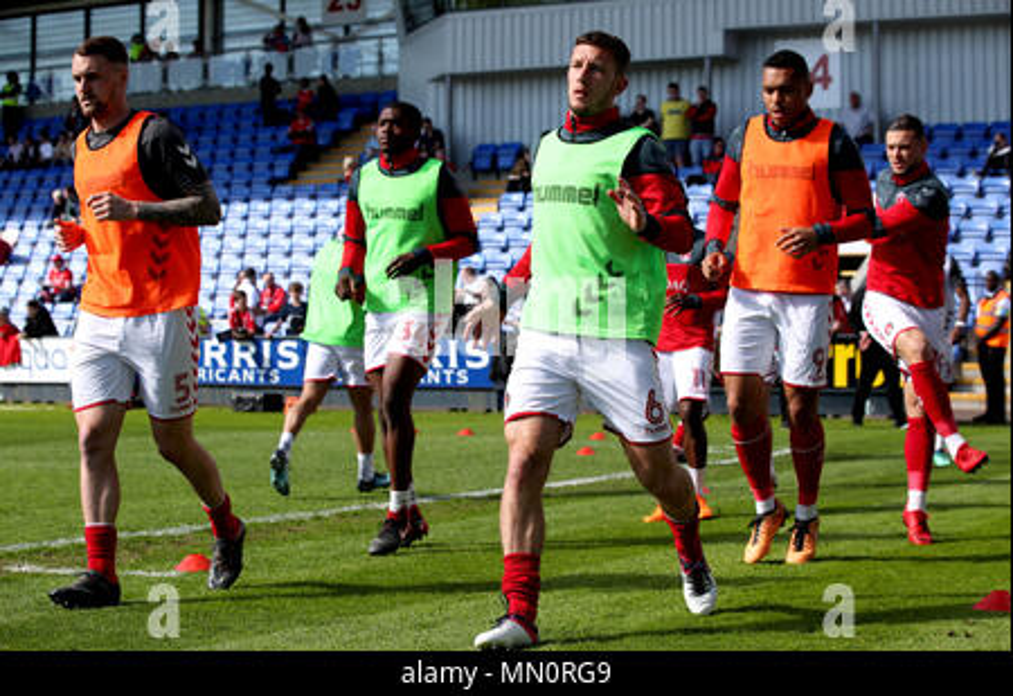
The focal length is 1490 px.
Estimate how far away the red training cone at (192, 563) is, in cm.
670.3
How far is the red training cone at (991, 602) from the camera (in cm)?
562.5
